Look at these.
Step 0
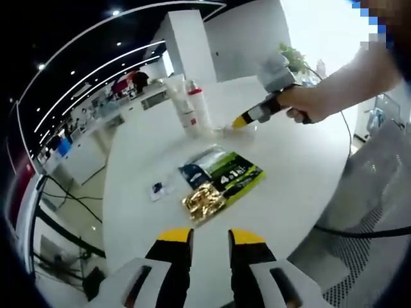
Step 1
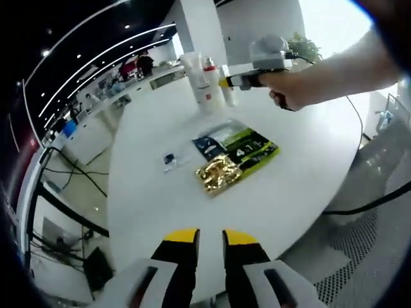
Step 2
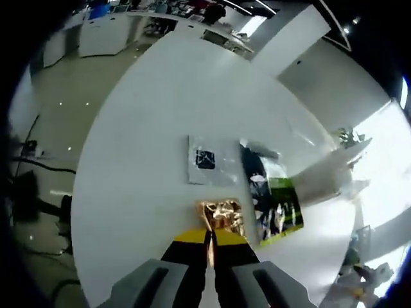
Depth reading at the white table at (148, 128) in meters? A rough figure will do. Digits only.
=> 0.14
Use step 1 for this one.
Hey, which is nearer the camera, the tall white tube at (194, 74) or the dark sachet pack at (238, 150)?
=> dark sachet pack
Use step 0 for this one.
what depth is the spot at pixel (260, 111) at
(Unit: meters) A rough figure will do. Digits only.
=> 0.24
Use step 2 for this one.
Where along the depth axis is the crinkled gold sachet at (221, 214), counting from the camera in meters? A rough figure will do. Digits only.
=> 0.14
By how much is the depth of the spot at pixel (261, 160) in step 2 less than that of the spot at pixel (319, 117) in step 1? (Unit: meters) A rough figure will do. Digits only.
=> 0.07
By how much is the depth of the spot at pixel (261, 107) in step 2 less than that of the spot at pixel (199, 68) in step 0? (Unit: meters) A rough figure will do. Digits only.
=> 1.85
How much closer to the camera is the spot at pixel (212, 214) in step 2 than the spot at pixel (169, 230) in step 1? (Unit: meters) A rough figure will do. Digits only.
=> 0.04
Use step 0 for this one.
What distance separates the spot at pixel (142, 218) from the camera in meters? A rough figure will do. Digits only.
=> 0.22
